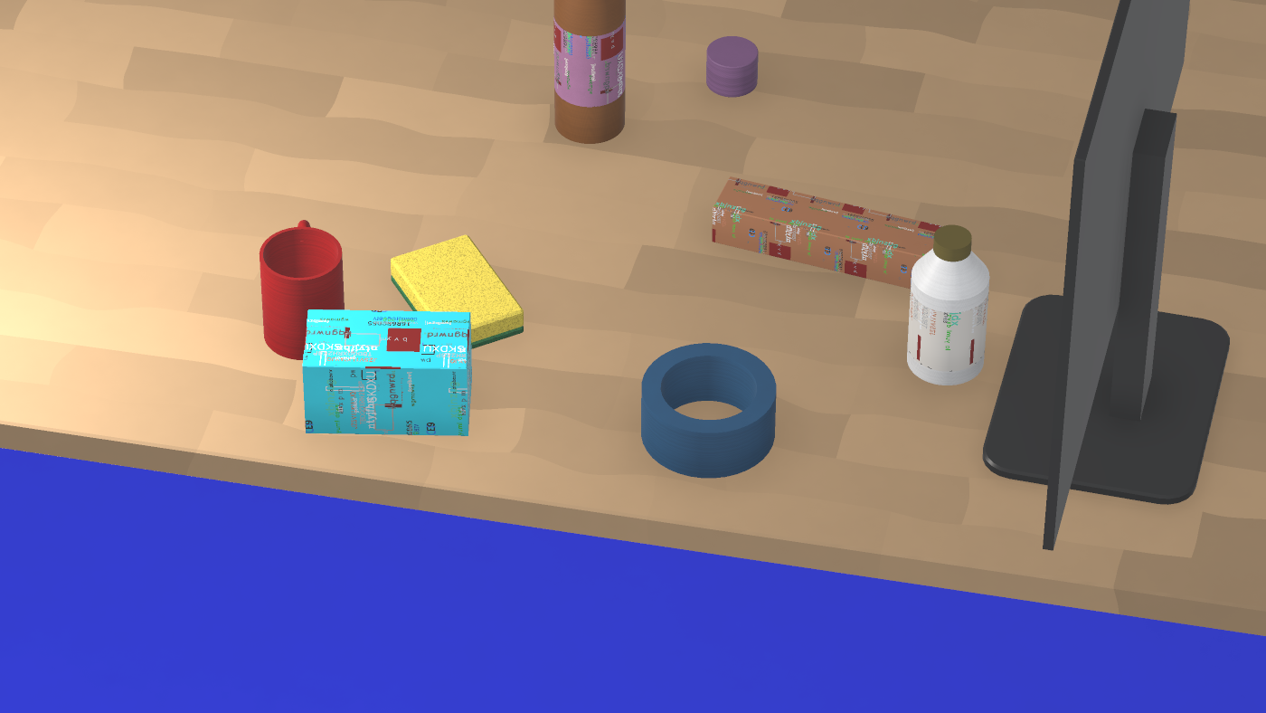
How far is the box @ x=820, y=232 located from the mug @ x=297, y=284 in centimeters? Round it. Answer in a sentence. Measured in 3D, the distance from the box @ x=820, y=232 to the mug @ x=297, y=284 is 44 cm.
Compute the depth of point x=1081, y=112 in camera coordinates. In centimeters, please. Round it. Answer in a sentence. Point x=1081, y=112 appears at a camera distance of 435 cm.
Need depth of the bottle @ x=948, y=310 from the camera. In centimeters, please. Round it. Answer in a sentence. Relative to the camera, the bottle @ x=948, y=310 sits at a depth of 403 cm.
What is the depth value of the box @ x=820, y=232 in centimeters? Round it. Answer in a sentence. The depth of the box @ x=820, y=232 is 417 cm.
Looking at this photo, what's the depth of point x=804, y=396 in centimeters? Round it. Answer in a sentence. From where the picture was taken, point x=804, y=396 is about 408 cm away.
